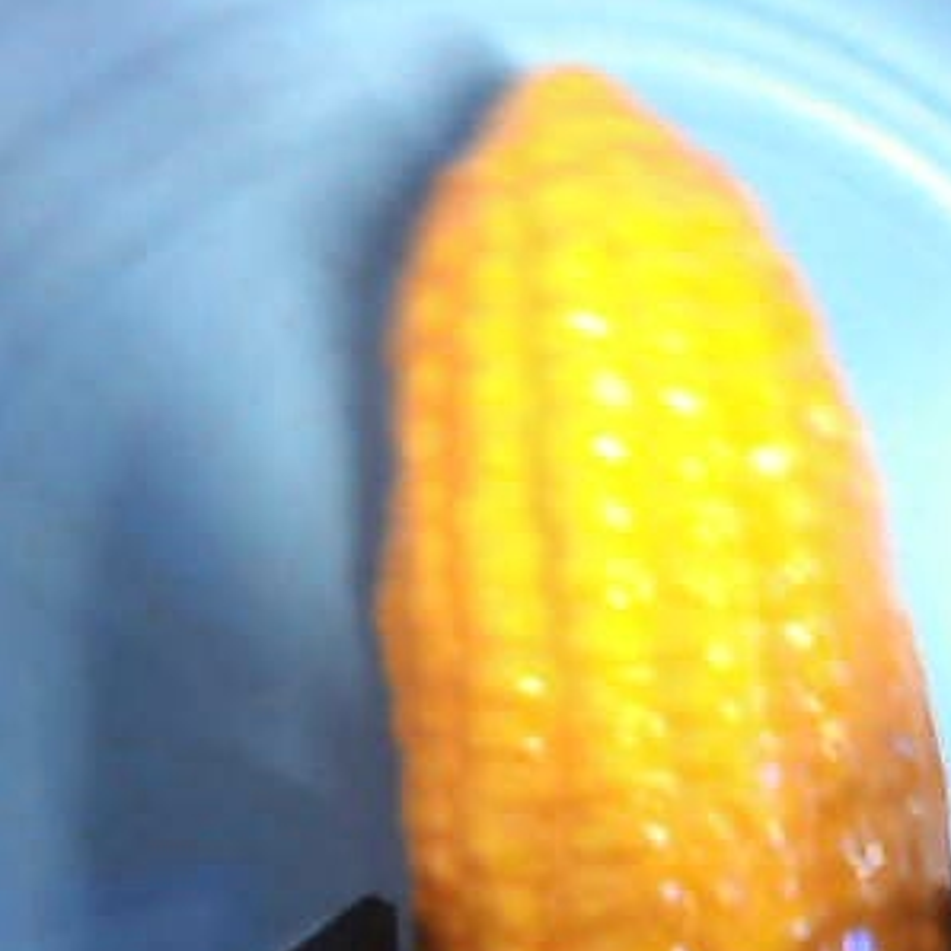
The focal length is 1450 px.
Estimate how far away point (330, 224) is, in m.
0.15
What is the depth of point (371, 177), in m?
0.15
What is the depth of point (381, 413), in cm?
14.9
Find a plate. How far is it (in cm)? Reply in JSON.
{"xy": [52, 122], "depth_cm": 12.9}
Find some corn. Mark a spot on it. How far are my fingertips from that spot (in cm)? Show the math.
Where the fingertips would meet: at (693, 933), depth ≈ 12.3 cm
Corn: at (674, 799), depth ≈ 10.5 cm
Ahead = object depth - fingertip depth = 10.5 - 12.3 = -1.8 cm
Right of the fingertips ≈ -0.1 cm
Down from the fingertips ≈ -1.4 cm
Distance = sqrt(ahead^2 + right^2 + down^2) = sqrt((-1.8)^2 + (-0.1)^2 + (-1.4)^2) = 2.3 cm
